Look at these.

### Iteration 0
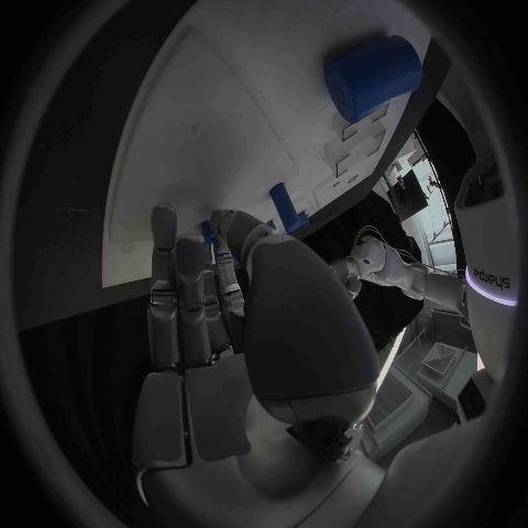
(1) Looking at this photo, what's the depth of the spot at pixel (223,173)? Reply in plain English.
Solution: In this image, the depth of the spot at pixel (223,173) is roughly 0.086 m.

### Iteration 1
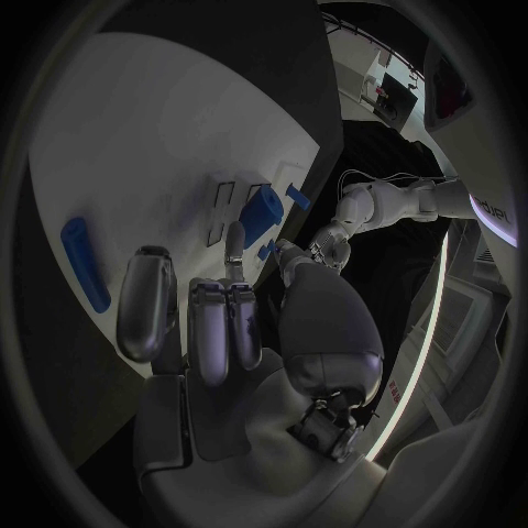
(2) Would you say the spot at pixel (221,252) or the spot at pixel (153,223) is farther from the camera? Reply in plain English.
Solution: Checking the spot at pixel (221,252) against the spot at pixel (153,223), the farther from the camera turns out to be the spot at pixel (221,252).
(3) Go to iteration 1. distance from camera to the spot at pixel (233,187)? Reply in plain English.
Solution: The range from the camera to the spot at pixel (233,187) is 0.123 m.
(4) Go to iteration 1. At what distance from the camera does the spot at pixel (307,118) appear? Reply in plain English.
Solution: The depth at the spot at pixel (307,118) is 0.171 m.
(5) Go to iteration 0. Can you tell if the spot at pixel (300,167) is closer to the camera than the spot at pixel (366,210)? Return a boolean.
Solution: true
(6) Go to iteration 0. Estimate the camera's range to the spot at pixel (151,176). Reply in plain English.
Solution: From the look of it, the spot at pixel (151,176) is 0.056 m from the camera.
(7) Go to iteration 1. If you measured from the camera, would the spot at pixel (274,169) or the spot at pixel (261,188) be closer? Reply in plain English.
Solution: Comparing the spot at pixel (274,169) with the spot at pixel (261,188), the nearer to the camera is the spot at pixel (261,188).
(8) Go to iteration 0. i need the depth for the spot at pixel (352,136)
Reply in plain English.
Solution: From where the picture was taken, the spot at pixel (352,136) is about 0.103 m away.
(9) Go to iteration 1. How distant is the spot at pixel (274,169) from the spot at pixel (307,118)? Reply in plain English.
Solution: distance from the spot at pixel (307,118) to the spot at pixel (274,169) is roughly 0.086 m
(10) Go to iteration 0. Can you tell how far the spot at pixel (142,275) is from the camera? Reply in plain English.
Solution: The spot at pixel (142,275) lies at roughly 0.163 m from the camera.
